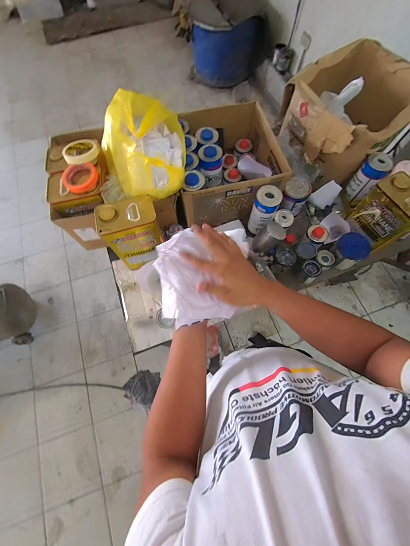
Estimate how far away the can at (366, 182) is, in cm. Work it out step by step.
Edge pixels: (345, 198), (388, 155)
True span ≈ 22.5 cm
Span in the image = √((388 − 345)² + (198 − 155)²) = 61 px
Focal length ≈ 220 px
Depth = focal length × true span ÷ span in the image = 220 × 22.5 ÷ 61 = 81.1 cm
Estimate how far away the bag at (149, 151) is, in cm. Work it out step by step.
Edge pixels: (136, 92), (136, 196)
True span ≈ 30.5 cm
Span in the image = 196 − 92 = 104 px
Depth = focal length × true span ÷ span in the image = 220 × 30.5 ÷ 104 = 64.5 cm
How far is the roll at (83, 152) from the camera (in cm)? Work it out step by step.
Edge pixels: (61, 153), (100, 150)
True span ≈ 12.0 cm
Span in the image = √((100 − 61)² + (153 − 150)²) = 39 px
Depth = focal length × true span ÷ span in the image = 220 × 12.0 ÷ 39 = 67.7 cm
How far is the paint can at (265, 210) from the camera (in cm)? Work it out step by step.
Edge pixels: (274, 185), (251, 235)
True span ≈ 19.5 cm
Span in the image = √((274 − 251)² + (235 − 185)²) = 55 px
Depth = focal length × true span ÷ span in the image = 220 × 19.5 ÷ 55 = 78.0 cm
